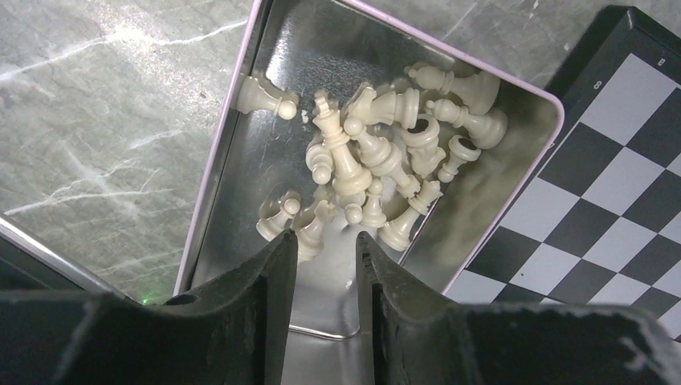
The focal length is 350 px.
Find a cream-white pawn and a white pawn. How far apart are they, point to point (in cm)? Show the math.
Cream-white pawn: pixel (393, 233), depth ≈ 18.3 cm
White pawn: pixel (486, 126), depth ≈ 15.7 cm
Offset in the image plane ≈ 6.4 cm
Depth offset = 18.3 − 15.7 = 2.6 cm
Total distance = √(offset in the image plane² + depth offset²) = √(6.4² + 2.6²) = 6.9 cm
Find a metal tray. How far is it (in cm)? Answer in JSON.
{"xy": [327, 44], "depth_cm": 14.9}
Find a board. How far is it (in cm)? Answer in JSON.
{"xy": [582, 246], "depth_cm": 20.0}
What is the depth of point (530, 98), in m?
0.134
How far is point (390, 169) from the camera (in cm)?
16.2
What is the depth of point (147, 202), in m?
0.180
